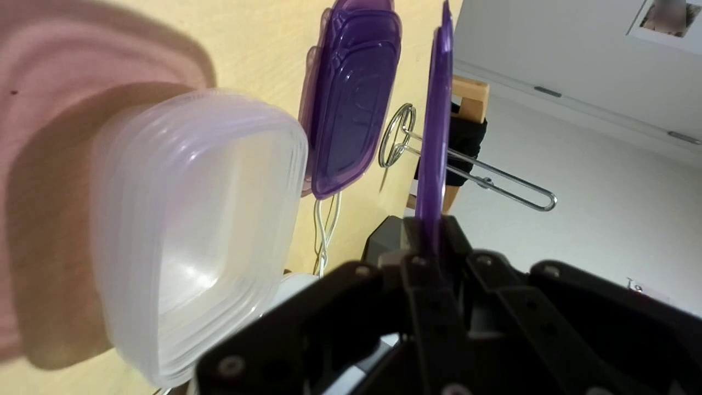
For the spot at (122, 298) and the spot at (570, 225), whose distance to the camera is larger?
The spot at (570, 225)

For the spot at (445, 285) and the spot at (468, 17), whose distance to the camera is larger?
The spot at (468, 17)

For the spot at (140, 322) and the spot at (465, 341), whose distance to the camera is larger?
The spot at (140, 322)

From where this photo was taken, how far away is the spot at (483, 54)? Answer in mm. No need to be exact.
2155 millimetres

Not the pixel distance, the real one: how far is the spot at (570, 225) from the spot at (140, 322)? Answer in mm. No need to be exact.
1631 millimetres

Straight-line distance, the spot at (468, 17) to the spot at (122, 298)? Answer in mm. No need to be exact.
2219 millimetres

